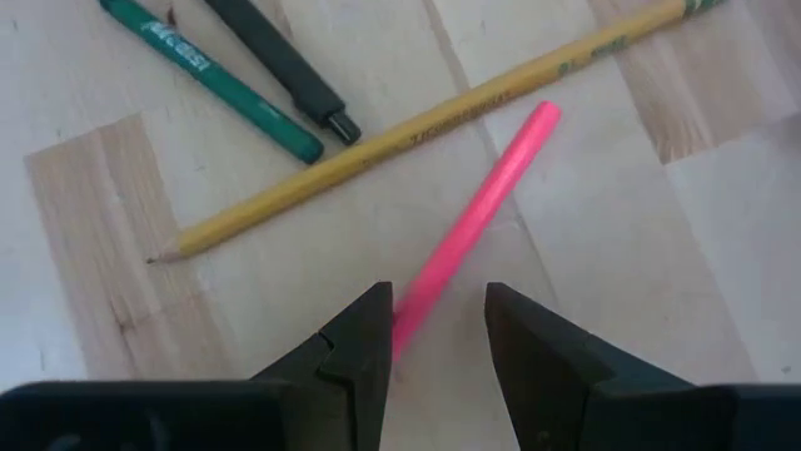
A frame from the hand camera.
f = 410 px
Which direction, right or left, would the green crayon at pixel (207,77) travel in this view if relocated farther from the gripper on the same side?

left

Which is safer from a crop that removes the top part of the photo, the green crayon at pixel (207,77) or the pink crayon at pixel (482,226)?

the pink crayon

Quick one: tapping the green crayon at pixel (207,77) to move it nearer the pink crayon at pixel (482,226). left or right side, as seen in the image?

left

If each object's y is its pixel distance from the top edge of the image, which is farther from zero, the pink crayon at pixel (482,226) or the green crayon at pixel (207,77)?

the pink crayon

